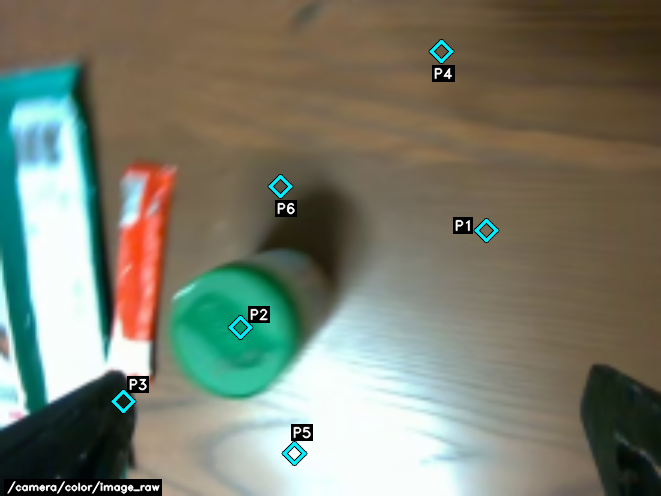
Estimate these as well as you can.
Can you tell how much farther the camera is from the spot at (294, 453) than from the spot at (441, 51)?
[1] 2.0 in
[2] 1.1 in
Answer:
1
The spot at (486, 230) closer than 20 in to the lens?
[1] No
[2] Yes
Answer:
2
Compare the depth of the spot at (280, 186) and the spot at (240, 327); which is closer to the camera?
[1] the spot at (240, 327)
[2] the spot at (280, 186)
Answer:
1
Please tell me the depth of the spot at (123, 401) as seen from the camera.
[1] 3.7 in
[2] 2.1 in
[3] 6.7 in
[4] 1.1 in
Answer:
1
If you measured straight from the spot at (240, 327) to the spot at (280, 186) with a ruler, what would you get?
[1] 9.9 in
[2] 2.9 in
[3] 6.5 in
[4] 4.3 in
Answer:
4
